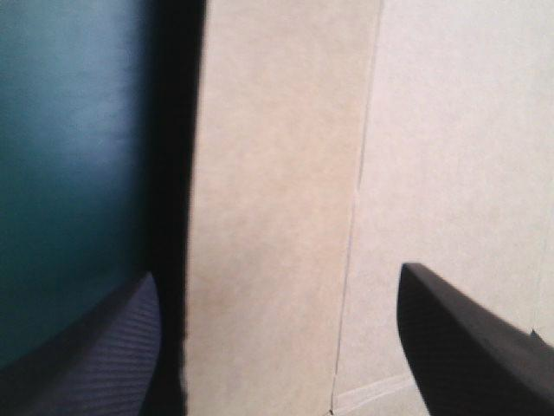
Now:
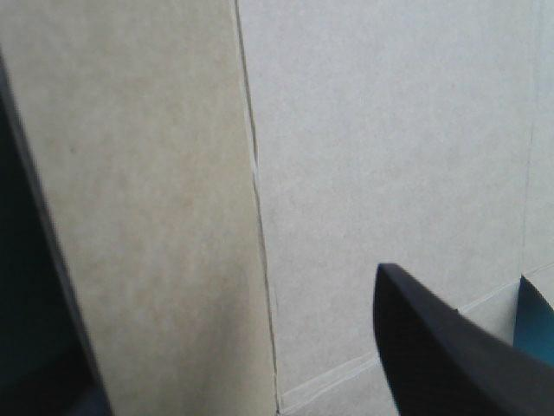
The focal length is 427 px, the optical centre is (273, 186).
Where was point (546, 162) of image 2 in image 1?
out of view
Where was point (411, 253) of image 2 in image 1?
hidden
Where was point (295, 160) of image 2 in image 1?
[384, 193]
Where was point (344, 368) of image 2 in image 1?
[386, 381]
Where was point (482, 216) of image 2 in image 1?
[508, 270]
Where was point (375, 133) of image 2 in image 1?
[442, 182]
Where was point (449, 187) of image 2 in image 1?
[487, 239]
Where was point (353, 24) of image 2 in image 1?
[442, 96]
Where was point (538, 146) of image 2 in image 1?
out of view
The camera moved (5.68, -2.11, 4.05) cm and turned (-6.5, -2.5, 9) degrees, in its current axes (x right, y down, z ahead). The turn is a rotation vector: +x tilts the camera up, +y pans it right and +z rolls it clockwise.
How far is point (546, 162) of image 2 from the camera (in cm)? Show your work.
In image 1: out of view, so can't triangulate
Estimated depth ≈ 28.3 cm
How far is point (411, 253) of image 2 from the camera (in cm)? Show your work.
In image 1: hidden, so can't triangulate
Estimated depth ≈ 23.2 cm
